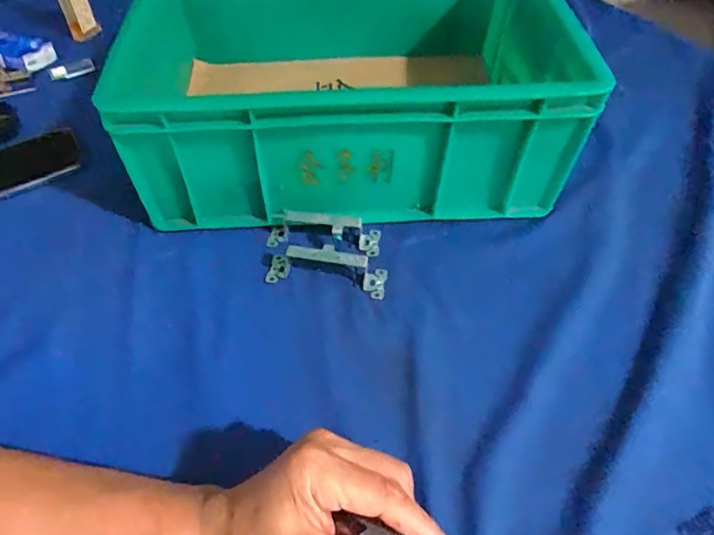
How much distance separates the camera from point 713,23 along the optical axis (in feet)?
7.264

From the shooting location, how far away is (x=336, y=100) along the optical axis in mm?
377

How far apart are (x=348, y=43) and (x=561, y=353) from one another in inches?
23.93

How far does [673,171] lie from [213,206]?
0.469 m

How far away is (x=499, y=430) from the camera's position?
382 mm

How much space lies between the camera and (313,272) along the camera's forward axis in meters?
0.456

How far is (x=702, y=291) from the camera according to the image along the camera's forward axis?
0.451 metres

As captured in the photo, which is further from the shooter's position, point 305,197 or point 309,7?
point 309,7

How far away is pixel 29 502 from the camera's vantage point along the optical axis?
280 mm

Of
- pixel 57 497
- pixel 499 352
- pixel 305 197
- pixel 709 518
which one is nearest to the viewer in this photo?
pixel 57 497

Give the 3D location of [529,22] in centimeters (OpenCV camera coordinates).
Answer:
(17.9, -25.6, 54.5)

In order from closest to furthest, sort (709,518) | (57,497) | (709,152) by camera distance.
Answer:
1. (57,497)
2. (709,518)
3. (709,152)

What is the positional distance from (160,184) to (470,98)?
0.270 metres

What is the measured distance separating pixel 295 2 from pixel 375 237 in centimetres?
41.8

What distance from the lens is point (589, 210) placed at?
512 mm

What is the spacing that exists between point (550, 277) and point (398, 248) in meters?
0.135

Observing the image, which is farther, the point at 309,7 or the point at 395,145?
the point at 309,7

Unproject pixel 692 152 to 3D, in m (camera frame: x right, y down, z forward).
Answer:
(0.352, -0.121, 0.559)

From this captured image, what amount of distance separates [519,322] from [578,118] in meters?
0.171

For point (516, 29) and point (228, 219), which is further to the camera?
point (516, 29)

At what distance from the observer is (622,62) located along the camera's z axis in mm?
673

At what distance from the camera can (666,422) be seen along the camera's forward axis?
379 millimetres

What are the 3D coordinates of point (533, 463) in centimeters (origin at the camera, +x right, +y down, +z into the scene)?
(12.3, 13.7, 36.4)
